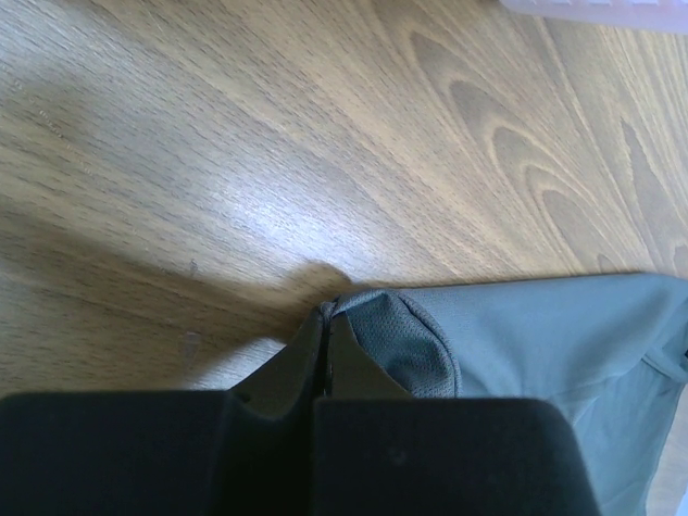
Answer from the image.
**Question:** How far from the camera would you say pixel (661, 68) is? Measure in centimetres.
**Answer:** 27.8

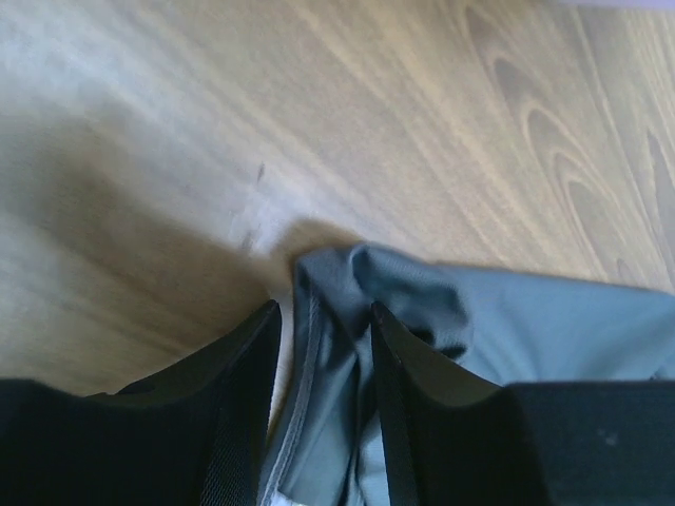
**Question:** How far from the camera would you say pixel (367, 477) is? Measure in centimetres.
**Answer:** 18.8

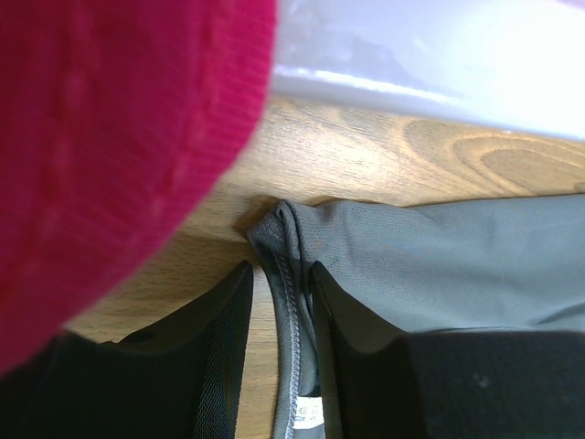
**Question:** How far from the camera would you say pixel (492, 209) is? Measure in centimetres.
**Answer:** 20.3

